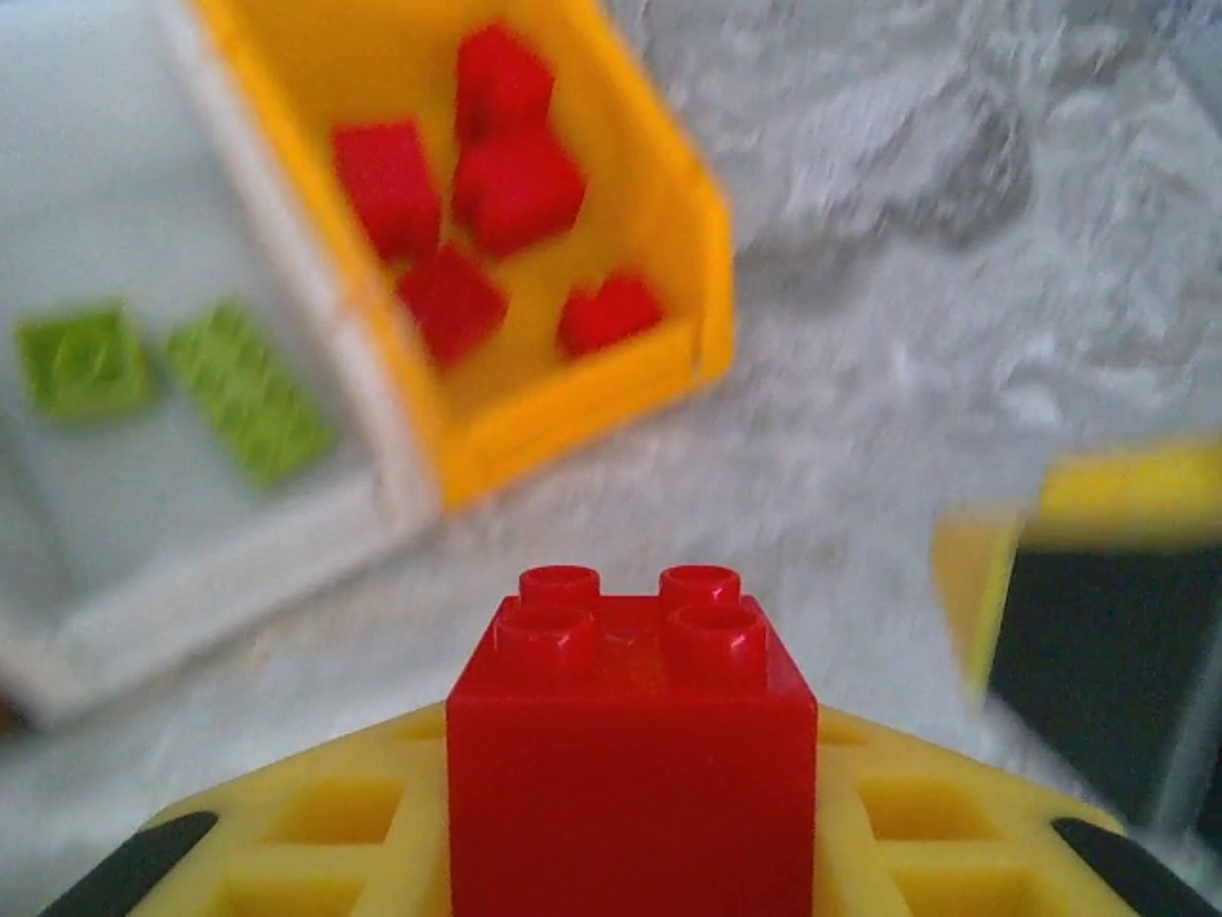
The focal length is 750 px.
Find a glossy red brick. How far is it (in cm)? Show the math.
Pixel: (631, 734)
Endpoints: (447, 742), (814, 742)
Size in pixels = 814 − 447 = 367 px
Actual size ≈ 3.1 cm
Distance = focal length × actual size ÷ size in pixels = 750 × 3.1 ÷ 367 = 6.3 cm
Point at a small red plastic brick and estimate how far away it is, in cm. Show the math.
Pixel: (388, 182)
Endpoints: (368, 124), (412, 254)
Size in pixels = √((412 − 368)² + (254 − 124)²) = 137 px
Actual size ≈ 4.7 cm
Distance = focal length × actual size ÷ size in pixels = 750 × 4.7 ÷ 137 = 25.7 cm
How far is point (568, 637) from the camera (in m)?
0.067
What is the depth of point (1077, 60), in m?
0.422
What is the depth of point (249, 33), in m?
0.241
